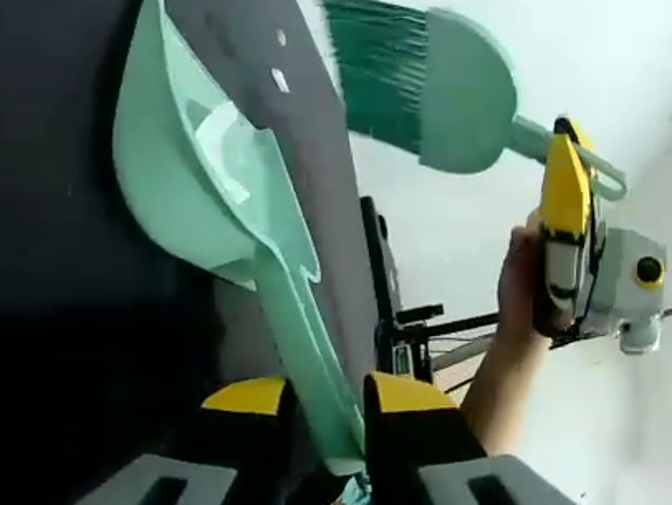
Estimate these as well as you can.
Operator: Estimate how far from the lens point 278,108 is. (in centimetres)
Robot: 29.4 centimetres, roughly.
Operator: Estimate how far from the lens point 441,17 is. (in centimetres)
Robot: 14.3 centimetres, roughly.
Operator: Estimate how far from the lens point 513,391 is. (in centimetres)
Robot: 30.6 centimetres, roughly.
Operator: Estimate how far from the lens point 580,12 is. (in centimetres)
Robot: 53.9 centimetres, roughly.
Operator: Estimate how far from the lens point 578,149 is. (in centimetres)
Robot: 15.2 centimetres, roughly.
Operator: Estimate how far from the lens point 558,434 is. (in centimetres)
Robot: 190.4 centimetres, roughly.
